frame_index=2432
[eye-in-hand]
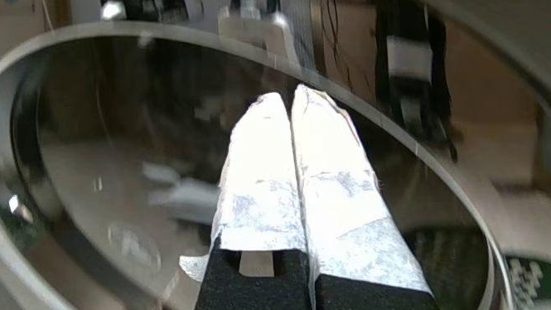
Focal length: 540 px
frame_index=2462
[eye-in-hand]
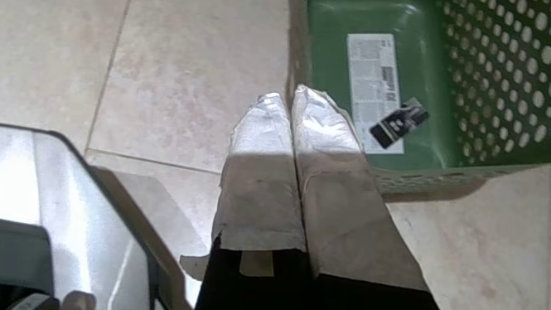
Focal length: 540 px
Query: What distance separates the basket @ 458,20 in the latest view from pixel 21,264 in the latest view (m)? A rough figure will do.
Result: 0.65
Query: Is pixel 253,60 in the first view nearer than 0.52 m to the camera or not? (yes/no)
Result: Yes.
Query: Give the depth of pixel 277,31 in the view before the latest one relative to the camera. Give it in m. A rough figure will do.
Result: 0.24
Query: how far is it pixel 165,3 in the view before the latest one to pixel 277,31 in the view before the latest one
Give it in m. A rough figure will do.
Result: 0.06
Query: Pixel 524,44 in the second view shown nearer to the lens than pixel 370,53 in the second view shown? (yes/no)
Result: Yes.
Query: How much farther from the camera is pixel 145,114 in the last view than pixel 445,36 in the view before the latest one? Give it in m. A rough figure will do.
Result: 0.57
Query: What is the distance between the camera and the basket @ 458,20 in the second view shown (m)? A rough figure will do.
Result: 0.78
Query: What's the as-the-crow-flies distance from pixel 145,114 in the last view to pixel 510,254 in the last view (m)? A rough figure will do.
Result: 0.56
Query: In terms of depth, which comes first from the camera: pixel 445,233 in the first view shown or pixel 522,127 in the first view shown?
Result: pixel 522,127 in the first view shown
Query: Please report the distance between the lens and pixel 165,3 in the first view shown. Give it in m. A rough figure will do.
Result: 0.26
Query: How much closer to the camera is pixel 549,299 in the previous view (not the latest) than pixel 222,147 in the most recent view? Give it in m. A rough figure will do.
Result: 0.46
